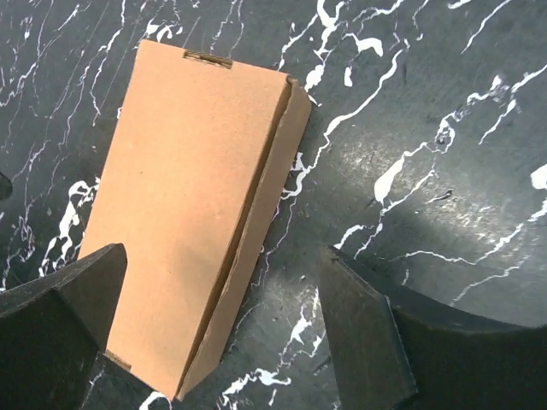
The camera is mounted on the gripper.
The gap between the jaw tips and the box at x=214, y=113 is about 0.078m.
